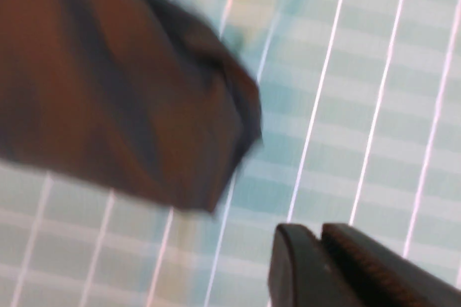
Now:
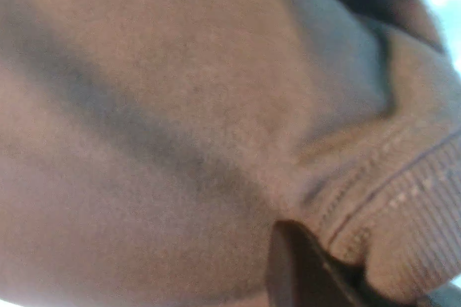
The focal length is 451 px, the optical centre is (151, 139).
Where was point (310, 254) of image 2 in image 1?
on the gripper
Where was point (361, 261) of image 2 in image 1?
on the gripper
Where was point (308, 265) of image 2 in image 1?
on the gripper
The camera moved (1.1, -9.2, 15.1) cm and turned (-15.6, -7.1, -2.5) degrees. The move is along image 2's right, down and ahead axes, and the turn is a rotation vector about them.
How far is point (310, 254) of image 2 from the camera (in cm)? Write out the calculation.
In image 1: it moves with the camera, so can't triangulate
Depth ~ 9.4 cm
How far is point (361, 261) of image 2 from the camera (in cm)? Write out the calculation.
In image 1: it moves with the camera, so can't triangulate
Depth ~ 9.2 cm
